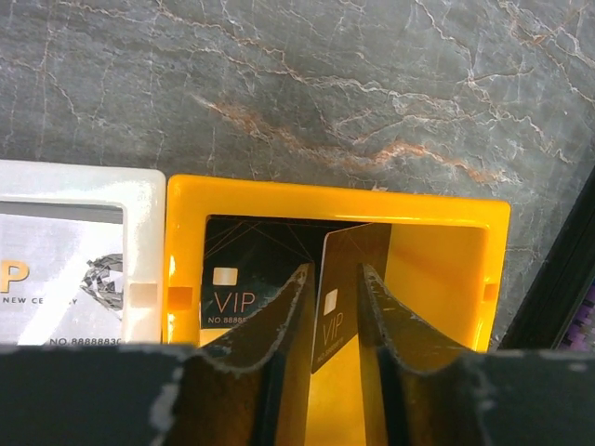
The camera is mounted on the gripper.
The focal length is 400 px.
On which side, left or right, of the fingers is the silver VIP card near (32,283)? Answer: Left, I think.
